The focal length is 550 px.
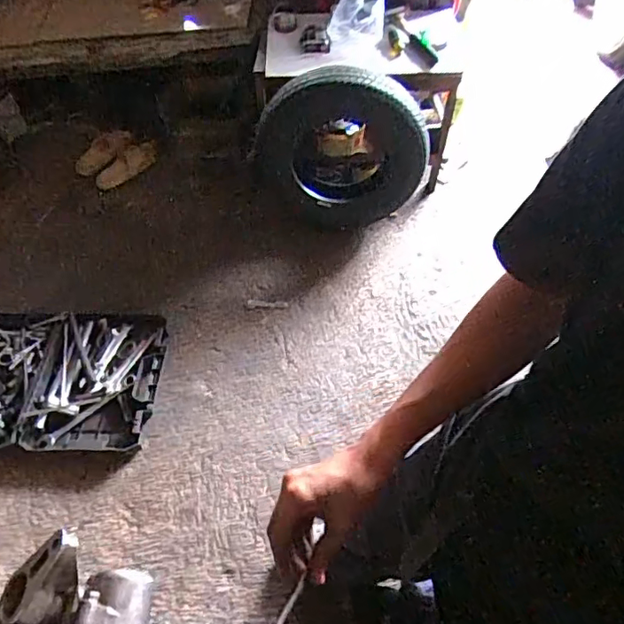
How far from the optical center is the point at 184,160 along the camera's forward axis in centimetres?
173.9

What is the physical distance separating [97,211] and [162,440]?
76.7cm

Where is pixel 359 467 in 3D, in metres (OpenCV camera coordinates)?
(0.042, 0.138, 0.498)

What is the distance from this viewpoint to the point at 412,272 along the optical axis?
5.637 ft

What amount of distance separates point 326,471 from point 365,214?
1381 mm

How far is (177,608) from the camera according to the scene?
3.983 feet

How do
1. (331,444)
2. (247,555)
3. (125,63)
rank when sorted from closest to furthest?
(247,555) < (331,444) < (125,63)

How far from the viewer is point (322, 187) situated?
1.729 m

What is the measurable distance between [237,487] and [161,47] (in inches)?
54.19

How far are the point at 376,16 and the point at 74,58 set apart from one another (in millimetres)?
1036

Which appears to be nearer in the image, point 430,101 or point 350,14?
point 350,14

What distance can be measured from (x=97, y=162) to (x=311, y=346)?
1.102 metres

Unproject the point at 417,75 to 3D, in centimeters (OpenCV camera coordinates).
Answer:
(30.1, -67.3, 156.9)

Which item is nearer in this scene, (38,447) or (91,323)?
(38,447)

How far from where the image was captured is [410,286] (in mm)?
1694

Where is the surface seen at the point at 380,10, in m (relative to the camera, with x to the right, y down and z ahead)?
(0.192, -0.845, 1.536)

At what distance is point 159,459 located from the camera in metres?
1.407

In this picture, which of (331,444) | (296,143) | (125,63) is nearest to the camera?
(331,444)

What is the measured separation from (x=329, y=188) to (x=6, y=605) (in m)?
1.492

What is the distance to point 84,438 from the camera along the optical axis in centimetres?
141.6

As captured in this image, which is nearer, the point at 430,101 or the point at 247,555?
the point at 247,555

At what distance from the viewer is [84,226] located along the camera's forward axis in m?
1.729

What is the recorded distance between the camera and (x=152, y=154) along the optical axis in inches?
78.70
